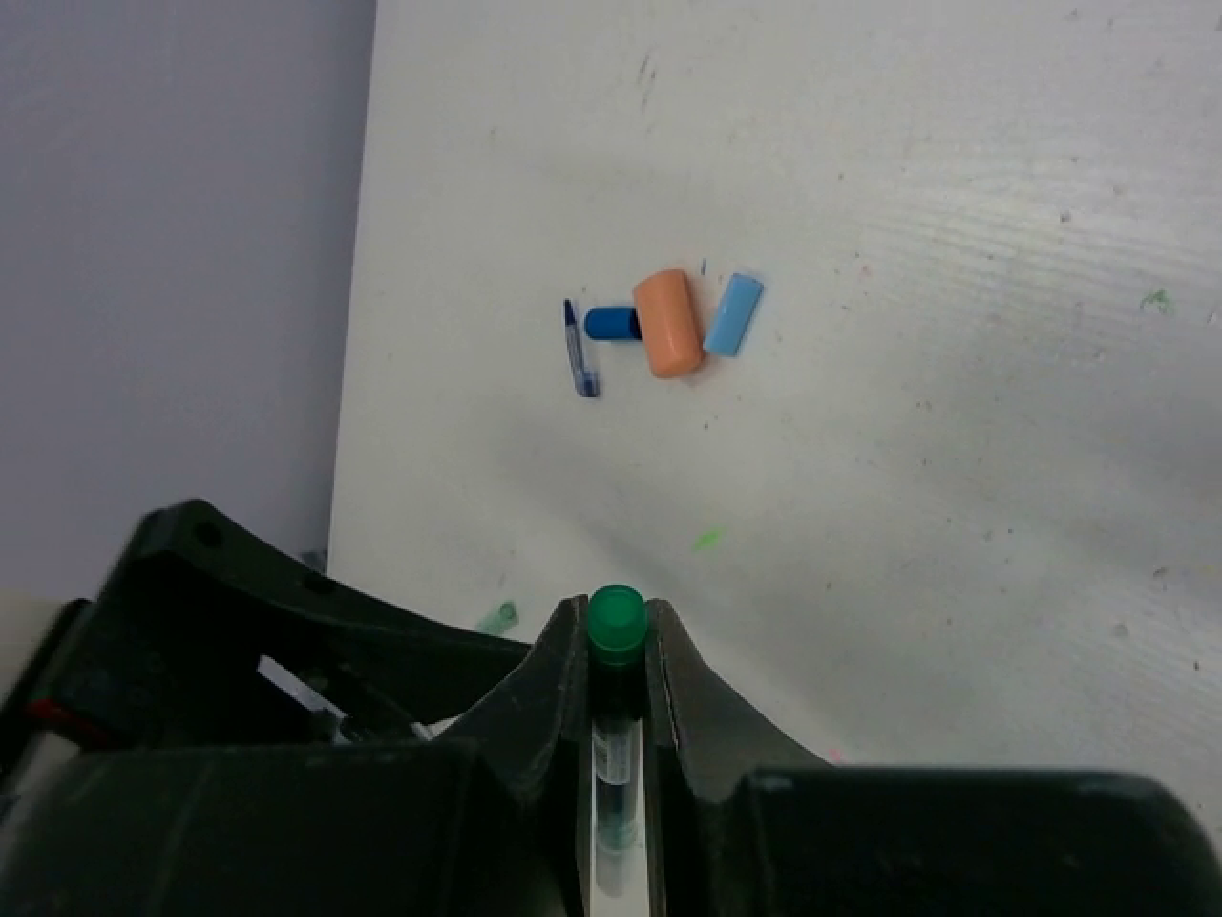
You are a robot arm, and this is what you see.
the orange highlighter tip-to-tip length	4cm
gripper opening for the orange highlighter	2cm
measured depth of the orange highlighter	30cm
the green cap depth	12cm
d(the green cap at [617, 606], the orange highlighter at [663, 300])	20cm
